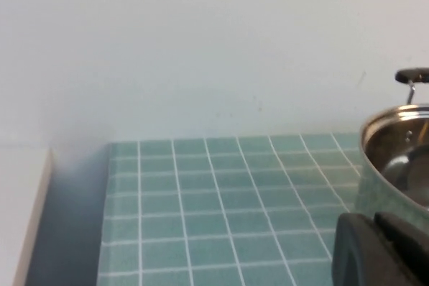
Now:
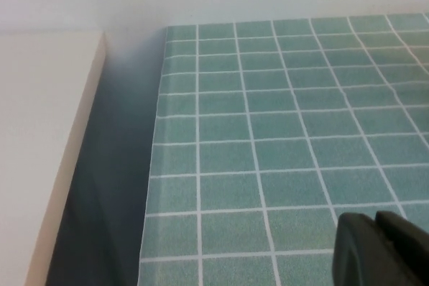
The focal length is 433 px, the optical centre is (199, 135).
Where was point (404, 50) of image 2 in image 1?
[316, 171]
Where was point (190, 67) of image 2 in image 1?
[132, 186]
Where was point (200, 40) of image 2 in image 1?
[141, 158]
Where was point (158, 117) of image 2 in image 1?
[102, 244]
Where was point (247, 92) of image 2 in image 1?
[185, 214]
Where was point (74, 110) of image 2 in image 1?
[20, 237]
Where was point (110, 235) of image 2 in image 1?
out of view
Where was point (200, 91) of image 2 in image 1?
[141, 214]
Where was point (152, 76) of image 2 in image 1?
[94, 185]
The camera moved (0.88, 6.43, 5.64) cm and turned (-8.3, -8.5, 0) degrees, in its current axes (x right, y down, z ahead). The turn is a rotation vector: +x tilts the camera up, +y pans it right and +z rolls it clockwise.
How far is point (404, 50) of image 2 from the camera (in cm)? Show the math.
Same point in image 1: (316, 171)
Lens distortion: small
With the camera's turn undone = (316, 171) rotated by (8.3, 8.5, 0) degrees = (388, 108)
Shift in y = 108 - 50 = 58 px
Pixels from centre = 108 - 135 = -27 px
Depth = (focal length * move down - pixels from centre * move ahead) / shift = (433 * 6.43 - (-27) * 5.64) / 58 = (2784.19 - (-152.28)) / 58 = 2936.47 / 58 = 50.6 cm
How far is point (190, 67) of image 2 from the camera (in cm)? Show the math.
Same point in image 1: (132, 186)
Lens distortion: small
With the camera's turn undone = (132, 186) rotated by (8.3, 8.5, 0) degrees = (197, 123)
Shift in y = 123 - 67 = 56 px
Pixels from centre = 123 - 135 = -12 px
Depth = (focal length * move down - pixels from centre * move ahead) / shift = (433 * 6.43 - (-12) * 5.64) / 56 = (2784.19 - (-67.68)) / 56 = 2851.87 / 56 = 50.9 cm
